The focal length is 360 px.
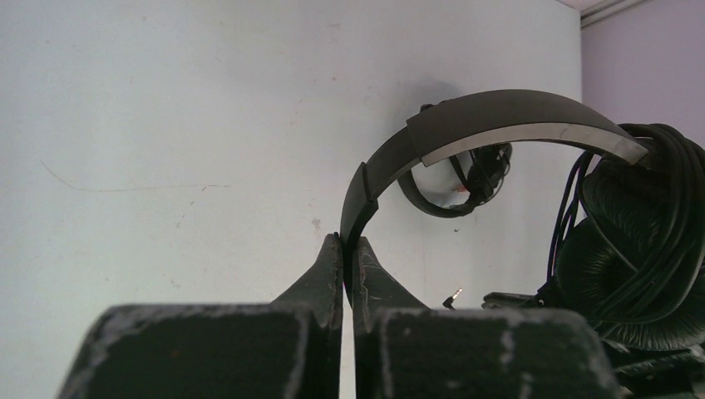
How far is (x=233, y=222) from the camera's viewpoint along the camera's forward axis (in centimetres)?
40.1

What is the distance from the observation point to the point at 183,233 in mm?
375

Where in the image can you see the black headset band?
(499, 125)

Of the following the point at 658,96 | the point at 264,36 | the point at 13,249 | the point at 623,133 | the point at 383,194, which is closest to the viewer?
the point at 623,133

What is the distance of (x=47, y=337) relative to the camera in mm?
320

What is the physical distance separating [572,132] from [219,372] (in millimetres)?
114

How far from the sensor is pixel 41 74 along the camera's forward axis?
0.321 metres

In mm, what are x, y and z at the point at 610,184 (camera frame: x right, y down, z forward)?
(97, -6, 134)

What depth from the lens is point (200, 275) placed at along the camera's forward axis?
0.383 meters

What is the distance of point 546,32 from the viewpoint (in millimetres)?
693

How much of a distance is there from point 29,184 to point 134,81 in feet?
0.435

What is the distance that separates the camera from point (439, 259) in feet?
1.793

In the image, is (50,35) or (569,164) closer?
(50,35)

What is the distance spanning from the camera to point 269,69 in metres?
0.424

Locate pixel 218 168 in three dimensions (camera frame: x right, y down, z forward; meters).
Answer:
(-0.151, -0.035, 0.394)

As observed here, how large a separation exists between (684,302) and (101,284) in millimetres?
425

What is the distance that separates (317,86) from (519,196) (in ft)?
1.360

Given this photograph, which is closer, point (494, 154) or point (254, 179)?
point (254, 179)
